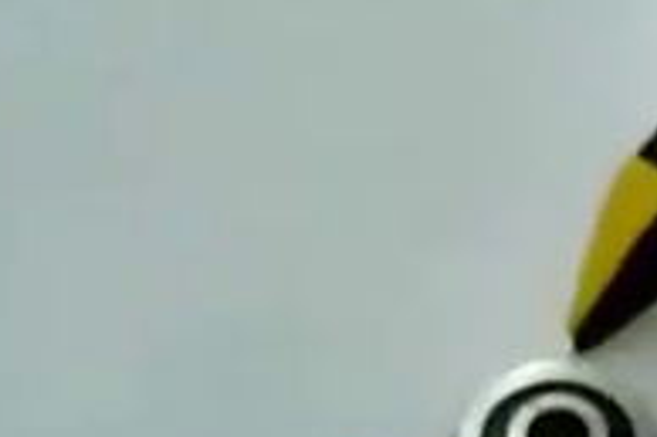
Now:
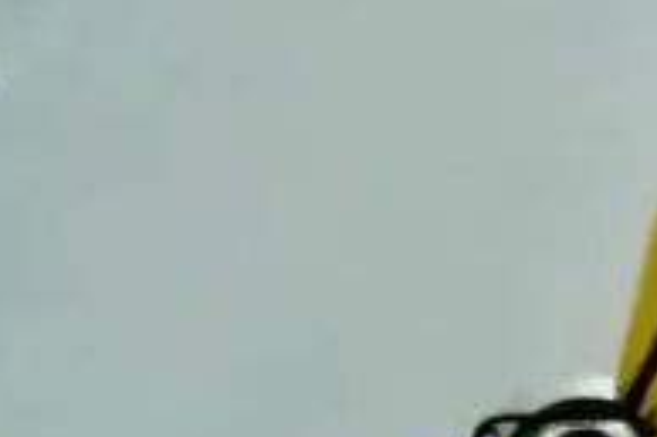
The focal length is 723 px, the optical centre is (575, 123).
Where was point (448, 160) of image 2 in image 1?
[397, 152]
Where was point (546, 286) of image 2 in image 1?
[499, 273]
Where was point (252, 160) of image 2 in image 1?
[201, 150]
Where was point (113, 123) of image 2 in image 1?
[57, 111]
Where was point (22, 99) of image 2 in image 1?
out of view
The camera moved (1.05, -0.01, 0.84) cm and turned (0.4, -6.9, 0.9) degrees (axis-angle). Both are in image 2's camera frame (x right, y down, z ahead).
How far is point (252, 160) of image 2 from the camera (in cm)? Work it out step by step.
Same point in image 1: (201, 150)
Lens distortion: too large to triangulate
Estimated depth ≈ 23.6 cm
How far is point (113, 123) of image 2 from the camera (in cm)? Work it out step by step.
Same point in image 1: (57, 111)
Lens distortion: too large to triangulate
Estimated depth ≈ 26.2 cm
